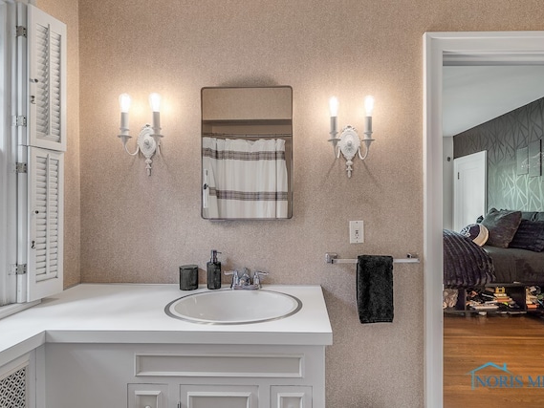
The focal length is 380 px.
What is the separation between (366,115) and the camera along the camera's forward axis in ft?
6.05

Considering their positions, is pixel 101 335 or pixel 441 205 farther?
pixel 441 205

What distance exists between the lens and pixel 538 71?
7.05 feet

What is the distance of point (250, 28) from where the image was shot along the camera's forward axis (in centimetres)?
191

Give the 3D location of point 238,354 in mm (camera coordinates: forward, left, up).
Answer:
(1334, 118, -533)

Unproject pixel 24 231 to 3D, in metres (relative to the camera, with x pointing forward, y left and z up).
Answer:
(1.52, 1.00, -0.11)

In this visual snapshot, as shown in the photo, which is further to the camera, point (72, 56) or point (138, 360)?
point (72, 56)

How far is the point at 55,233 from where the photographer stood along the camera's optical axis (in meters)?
1.66

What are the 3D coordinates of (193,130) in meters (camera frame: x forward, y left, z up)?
(1.94, 0.40, 0.38)

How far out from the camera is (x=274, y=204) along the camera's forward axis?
6.23 feet

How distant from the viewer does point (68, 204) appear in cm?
186

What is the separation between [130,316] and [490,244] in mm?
1913

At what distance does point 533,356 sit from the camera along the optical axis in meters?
2.16

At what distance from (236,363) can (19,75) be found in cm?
141

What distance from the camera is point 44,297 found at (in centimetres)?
162

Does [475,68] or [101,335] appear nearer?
[101,335]

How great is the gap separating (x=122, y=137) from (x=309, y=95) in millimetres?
950

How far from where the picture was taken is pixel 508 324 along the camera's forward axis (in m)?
2.21

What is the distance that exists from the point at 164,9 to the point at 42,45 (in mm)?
632

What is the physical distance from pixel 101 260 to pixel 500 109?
2456 millimetres

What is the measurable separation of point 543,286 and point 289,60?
73.1 inches
